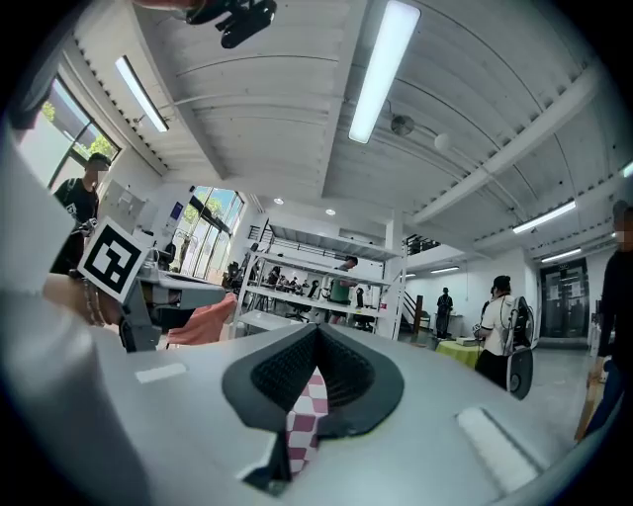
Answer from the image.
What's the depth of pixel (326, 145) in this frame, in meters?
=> 1.465 m
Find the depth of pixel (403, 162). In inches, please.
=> 62.2 in
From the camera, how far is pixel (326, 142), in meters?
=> 1.426 m
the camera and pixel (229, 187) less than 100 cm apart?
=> No
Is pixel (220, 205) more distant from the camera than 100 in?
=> Yes
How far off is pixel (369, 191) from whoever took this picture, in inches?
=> 90.6 in
